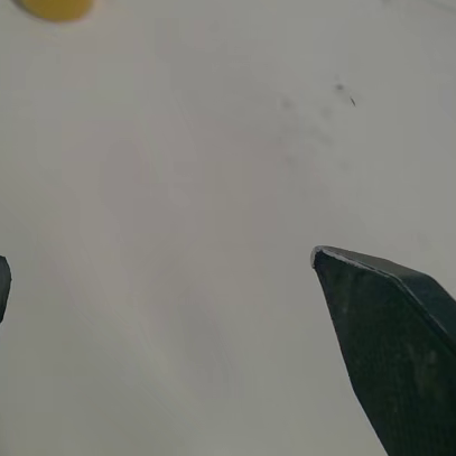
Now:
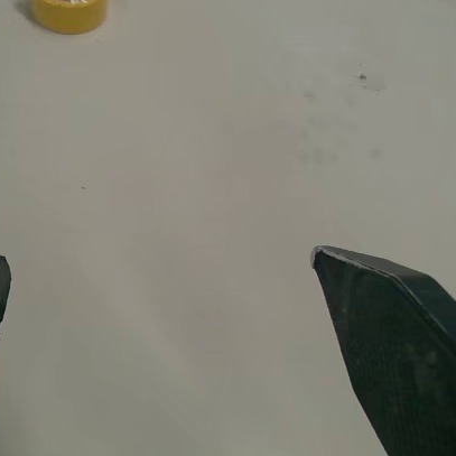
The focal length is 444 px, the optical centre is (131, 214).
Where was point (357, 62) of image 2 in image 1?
[337, 71]
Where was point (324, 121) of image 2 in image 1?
[300, 127]
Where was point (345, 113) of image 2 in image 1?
[321, 121]
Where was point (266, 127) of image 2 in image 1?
[244, 129]
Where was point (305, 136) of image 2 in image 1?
[281, 140]
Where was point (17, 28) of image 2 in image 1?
[3, 11]
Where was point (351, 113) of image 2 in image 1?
[327, 121]
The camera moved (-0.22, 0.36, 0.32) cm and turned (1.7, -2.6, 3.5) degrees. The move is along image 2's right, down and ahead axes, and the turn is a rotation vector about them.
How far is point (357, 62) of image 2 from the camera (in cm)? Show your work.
Same point in image 1: (337, 71)
Lens distortion: small
With the camera's turn undone = (337, 71) rotated by (-1.7, 2.6, -3.5) degrees = (351, 69)
Disparity in y = 69 - 62 = 7 px, too small to triangulate
Depth ~ 26.1 cm
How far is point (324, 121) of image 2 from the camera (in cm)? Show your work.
Same point in image 1: (300, 127)
Lens distortion: small
With the camera's turn undone = (300, 127) rotated by (-1.7, 2.6, -3.5) degrees = (317, 128)
Disparity in x = 317 - 324 = -7 px, too small to triangulate
Depth ~ 24.0 cm
